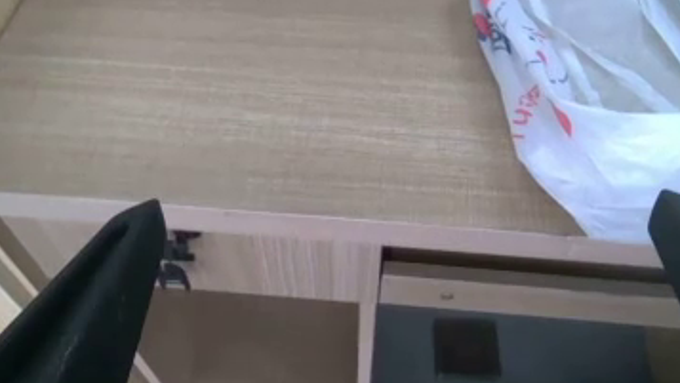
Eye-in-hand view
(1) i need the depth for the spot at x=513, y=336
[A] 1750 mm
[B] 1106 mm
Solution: B
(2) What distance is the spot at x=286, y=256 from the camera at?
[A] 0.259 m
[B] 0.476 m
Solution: B
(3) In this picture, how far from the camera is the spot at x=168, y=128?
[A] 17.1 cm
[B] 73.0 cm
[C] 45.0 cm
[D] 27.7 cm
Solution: C
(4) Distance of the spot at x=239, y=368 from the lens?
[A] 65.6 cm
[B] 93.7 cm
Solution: B
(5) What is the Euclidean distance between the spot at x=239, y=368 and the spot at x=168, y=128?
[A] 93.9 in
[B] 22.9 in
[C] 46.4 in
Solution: B
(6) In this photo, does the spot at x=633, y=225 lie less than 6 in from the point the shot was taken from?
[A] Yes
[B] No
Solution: B
